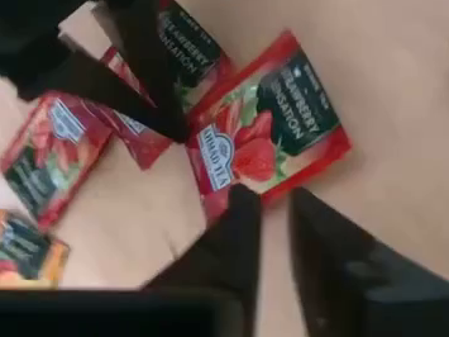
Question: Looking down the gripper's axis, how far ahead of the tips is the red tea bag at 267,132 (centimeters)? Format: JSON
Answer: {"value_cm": 8.2}

